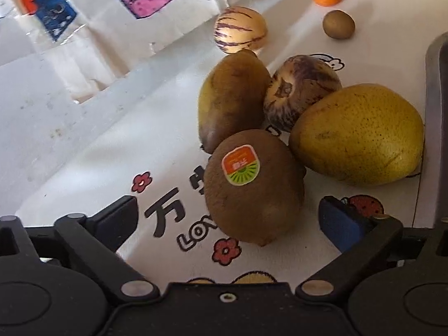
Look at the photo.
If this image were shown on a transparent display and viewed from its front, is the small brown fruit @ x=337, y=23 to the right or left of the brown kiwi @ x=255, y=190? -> right
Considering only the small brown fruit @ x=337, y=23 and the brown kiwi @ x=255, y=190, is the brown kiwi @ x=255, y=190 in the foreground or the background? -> the foreground
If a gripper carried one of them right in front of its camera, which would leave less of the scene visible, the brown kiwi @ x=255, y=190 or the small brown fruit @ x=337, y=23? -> the brown kiwi
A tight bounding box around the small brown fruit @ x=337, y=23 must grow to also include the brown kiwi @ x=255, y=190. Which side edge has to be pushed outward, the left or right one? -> left
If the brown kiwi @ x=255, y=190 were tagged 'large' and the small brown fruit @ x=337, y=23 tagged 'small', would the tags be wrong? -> no
